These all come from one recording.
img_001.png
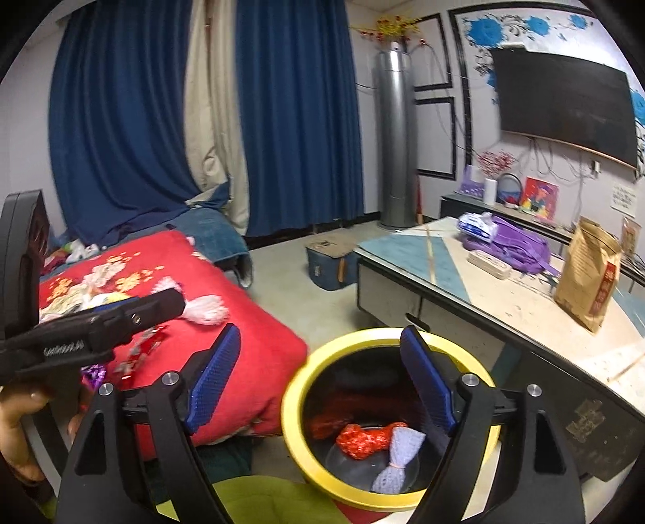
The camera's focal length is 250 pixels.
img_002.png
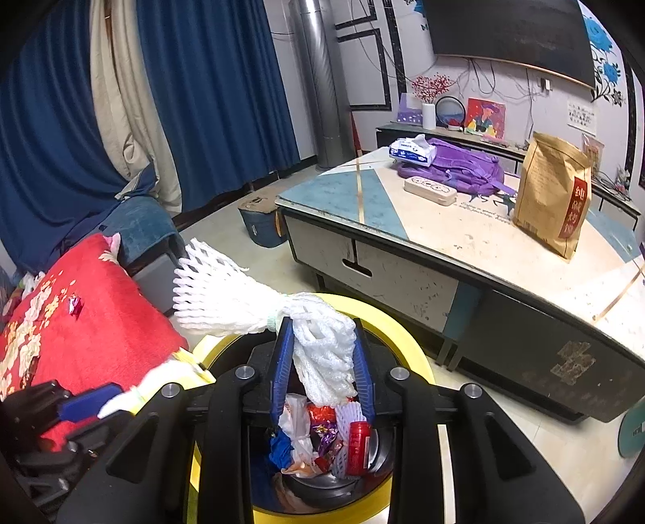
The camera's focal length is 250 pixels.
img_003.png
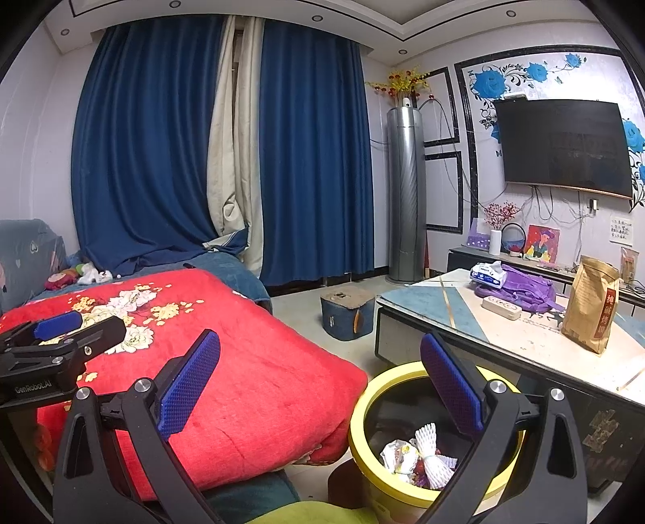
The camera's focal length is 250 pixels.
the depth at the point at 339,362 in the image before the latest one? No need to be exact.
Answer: 10 centimetres
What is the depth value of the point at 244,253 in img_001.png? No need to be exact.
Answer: 108 centimetres
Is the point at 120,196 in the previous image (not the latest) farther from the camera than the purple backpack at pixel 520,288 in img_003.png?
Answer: yep
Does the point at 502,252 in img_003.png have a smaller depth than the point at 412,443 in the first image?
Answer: nope
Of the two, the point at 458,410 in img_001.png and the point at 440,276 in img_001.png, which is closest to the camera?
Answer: the point at 458,410 in img_001.png
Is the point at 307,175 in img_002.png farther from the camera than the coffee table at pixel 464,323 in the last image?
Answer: yep
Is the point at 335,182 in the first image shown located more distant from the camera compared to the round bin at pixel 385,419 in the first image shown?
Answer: yep
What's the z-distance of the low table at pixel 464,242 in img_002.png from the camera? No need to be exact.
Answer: 46 centimetres
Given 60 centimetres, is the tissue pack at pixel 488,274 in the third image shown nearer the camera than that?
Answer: nope
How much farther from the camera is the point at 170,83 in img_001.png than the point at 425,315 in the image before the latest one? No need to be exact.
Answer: 58 centimetres
